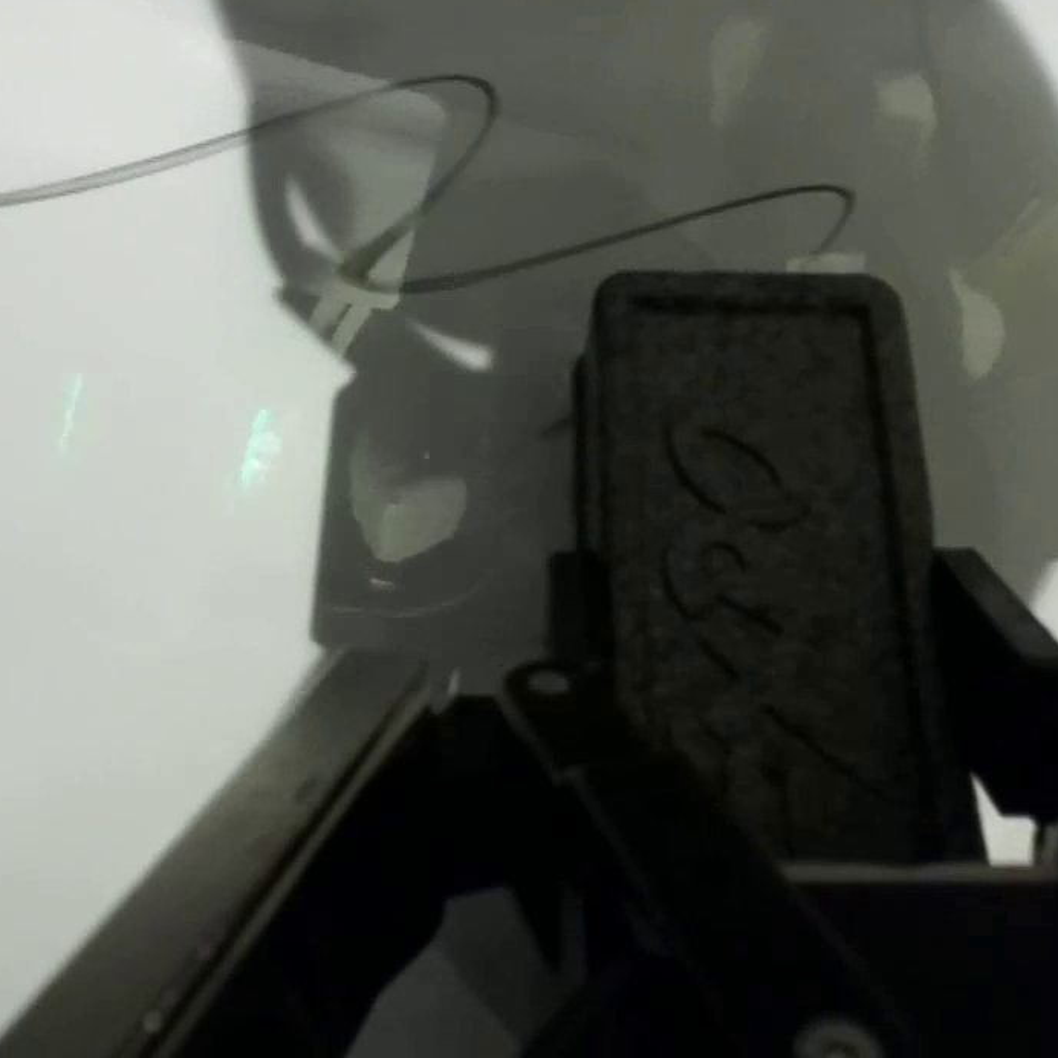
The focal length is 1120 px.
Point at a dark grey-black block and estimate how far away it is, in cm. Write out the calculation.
Location: (762, 540)
Opposite edges: (599, 594), (932, 546)
Span in the image = √((932 - 599)² + (594 - 546)²) = 336 px
Physical span ≈ 4.8 cm
Depth = focal length × physical span / span in the image = 1120 × 4.8 / 336 = 16.0 cm
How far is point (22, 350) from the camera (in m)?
0.189
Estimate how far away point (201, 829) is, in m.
0.098
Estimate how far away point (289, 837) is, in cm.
9.6
